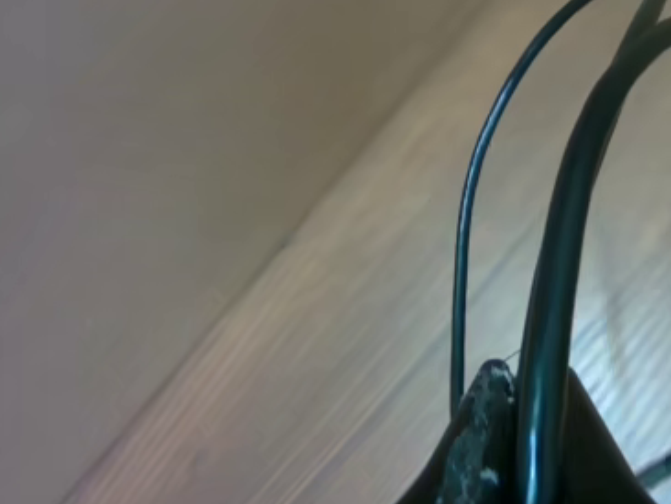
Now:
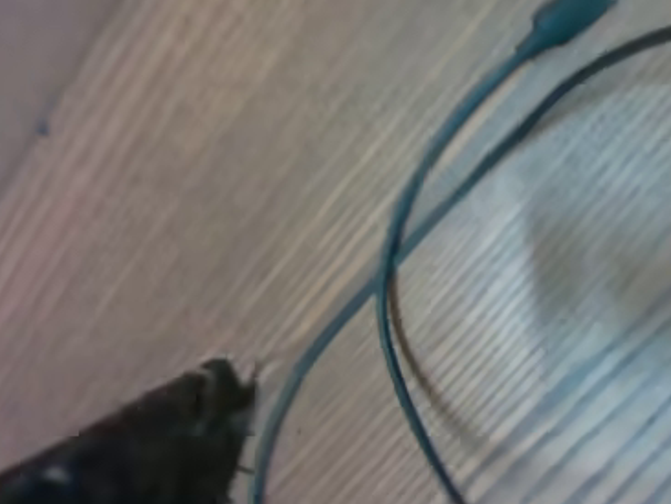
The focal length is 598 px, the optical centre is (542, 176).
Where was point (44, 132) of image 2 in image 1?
[286, 246]
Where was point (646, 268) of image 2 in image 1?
[607, 285]
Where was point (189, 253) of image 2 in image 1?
[369, 304]
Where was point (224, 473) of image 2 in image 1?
on the gripper
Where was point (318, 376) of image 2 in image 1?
[441, 361]
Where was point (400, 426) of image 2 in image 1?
hidden
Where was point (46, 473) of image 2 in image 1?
on the gripper
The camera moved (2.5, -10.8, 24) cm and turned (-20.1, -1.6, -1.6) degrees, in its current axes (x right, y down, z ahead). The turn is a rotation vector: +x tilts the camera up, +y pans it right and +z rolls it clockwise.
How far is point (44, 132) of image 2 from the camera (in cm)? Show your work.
Match in image 1: (286, 246)
Lens distortion: too large to triangulate
Depth ≈ 27.9 cm
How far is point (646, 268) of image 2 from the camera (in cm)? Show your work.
Match in image 1: (607, 285)
Lens distortion: small
Without the rotation = (607, 285) rotated by (20.1, 1.6, 1.6) degrees = (624, 75)
Shift in y = 75 − 268 = -193 px
Pixels from centre = 75 − 176 = -101 px
Depth = (focal length × move down − pixels from centre × move ahead) ÷ shift = (598 × (-10.8) − (-101) × 24) ÷ (-193) = (-6458.4 − (-2424)) ÷ (-193) = -4034.4 ÷ (-193) = 20.9 cm
